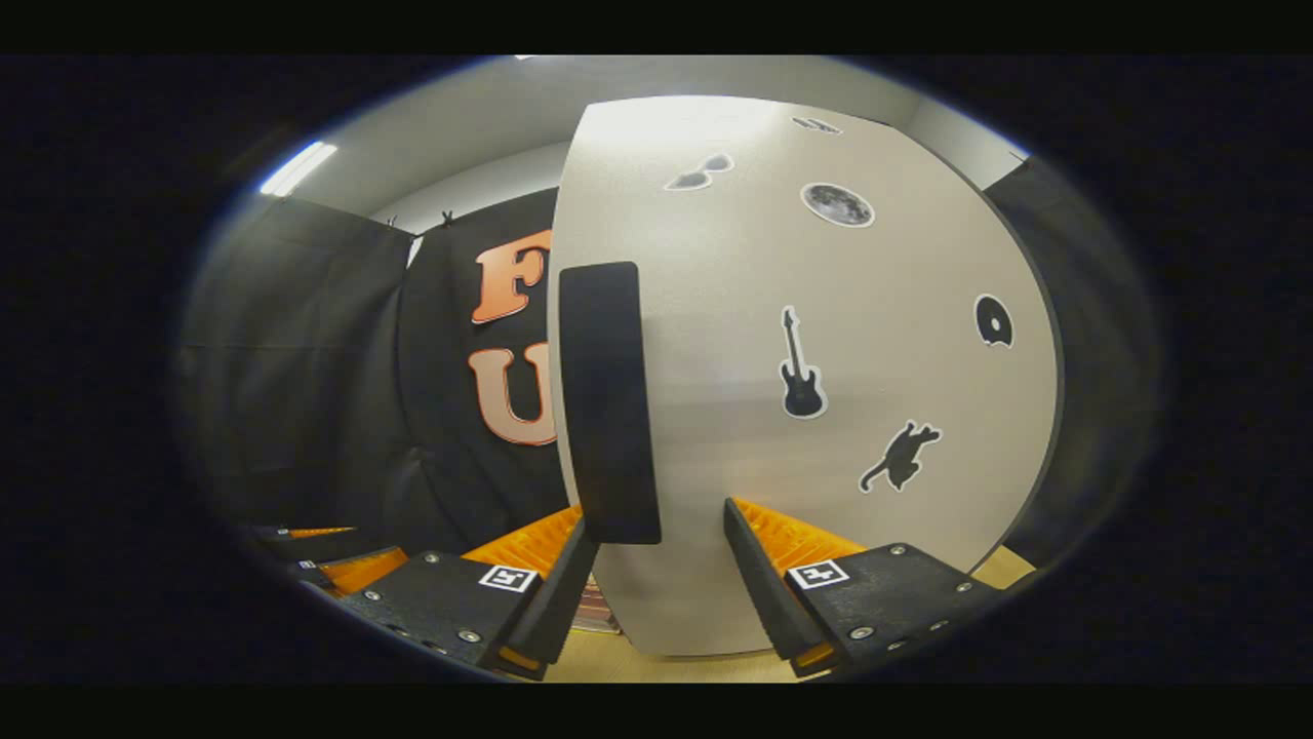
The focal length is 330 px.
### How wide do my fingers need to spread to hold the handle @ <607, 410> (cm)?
3.0 cm

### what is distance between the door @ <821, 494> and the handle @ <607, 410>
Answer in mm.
117 mm

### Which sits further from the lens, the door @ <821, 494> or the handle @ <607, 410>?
the door

